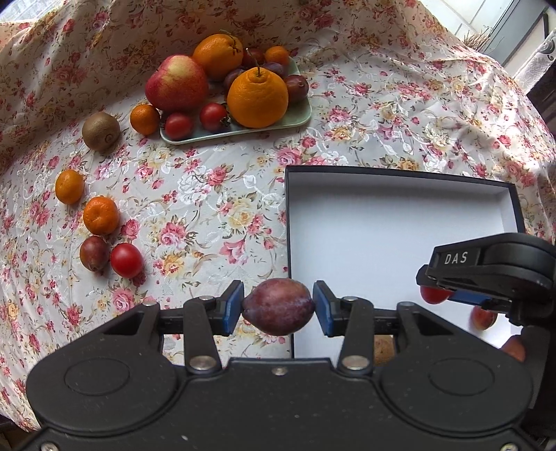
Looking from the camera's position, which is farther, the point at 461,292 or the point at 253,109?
the point at 253,109

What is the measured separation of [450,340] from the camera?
0.200ft

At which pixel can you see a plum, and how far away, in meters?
[278,307], 0.114 meters

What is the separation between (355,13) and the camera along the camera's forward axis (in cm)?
28.5

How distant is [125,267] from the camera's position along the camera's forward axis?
0.217 m

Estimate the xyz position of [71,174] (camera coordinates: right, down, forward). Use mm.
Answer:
(-254, -63, 235)

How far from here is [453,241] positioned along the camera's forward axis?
263 mm

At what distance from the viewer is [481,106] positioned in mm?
328

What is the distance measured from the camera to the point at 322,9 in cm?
27.3

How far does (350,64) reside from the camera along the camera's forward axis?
34.5 centimetres

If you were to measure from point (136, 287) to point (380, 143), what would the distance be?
12.87 inches

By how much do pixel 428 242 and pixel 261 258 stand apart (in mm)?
189

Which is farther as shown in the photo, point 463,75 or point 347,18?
point 463,75

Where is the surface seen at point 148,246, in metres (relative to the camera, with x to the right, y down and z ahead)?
(-0.139, 0.022, 0.247)

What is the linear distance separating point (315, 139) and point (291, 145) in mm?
30

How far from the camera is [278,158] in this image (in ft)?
0.930

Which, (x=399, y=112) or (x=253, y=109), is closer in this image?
(x=253, y=109)

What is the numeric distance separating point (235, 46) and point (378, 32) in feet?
0.850
